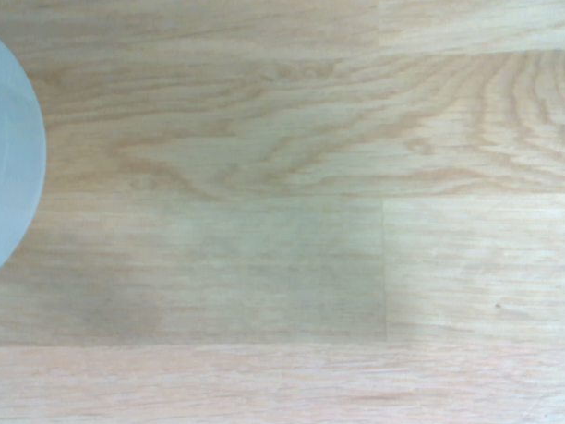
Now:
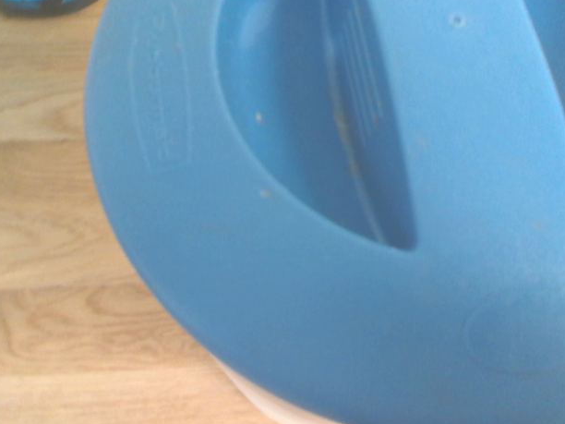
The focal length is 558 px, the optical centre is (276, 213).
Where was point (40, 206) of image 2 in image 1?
out of view
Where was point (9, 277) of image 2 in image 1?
out of view
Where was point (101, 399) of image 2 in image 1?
out of view
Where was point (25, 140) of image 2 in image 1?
out of view
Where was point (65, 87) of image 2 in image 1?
out of view
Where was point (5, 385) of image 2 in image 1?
out of view
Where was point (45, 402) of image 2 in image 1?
out of view
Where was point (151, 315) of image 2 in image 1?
out of view
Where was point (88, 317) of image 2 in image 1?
out of view
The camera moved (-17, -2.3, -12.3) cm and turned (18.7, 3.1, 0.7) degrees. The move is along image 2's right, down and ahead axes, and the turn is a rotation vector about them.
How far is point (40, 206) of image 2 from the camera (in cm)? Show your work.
In image 1: out of view, so can't triangulate
Estimated depth ≈ 35.4 cm
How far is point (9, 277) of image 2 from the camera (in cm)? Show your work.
In image 1: out of view, so can't triangulate
Estimated depth ≈ 33.7 cm
